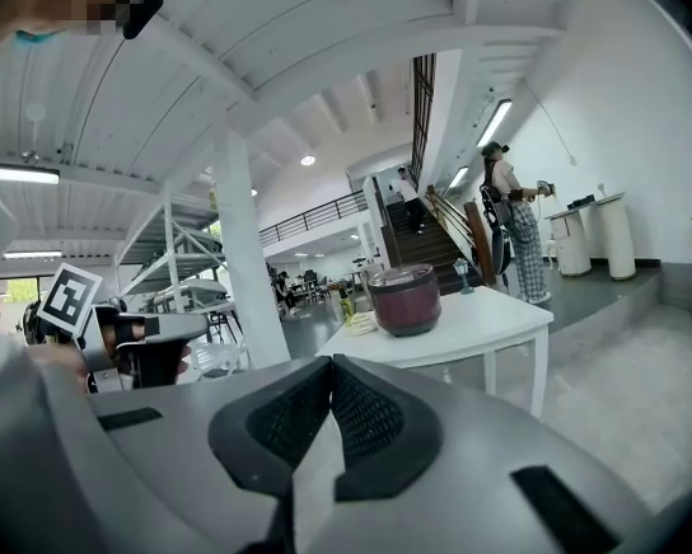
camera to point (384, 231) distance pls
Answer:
296.6 centimetres
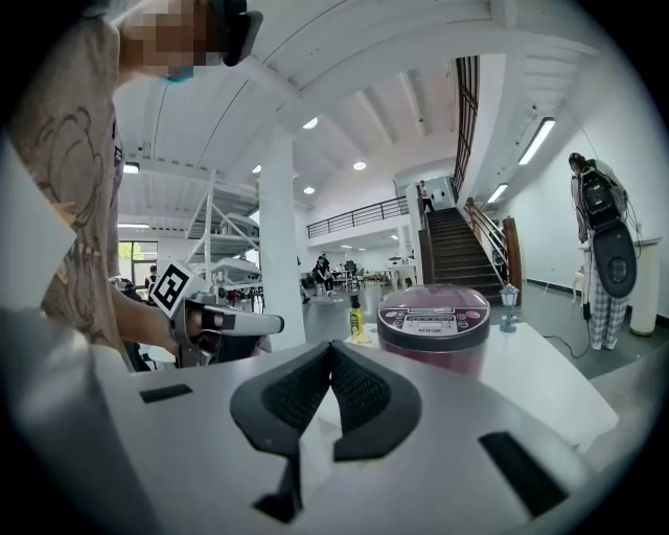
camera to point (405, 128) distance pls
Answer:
499.8 centimetres
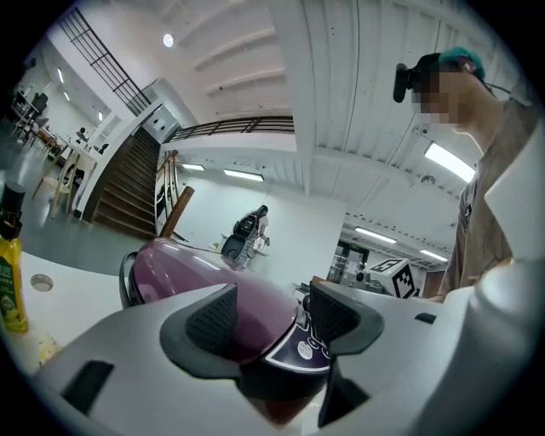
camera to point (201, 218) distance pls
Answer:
352.2 centimetres
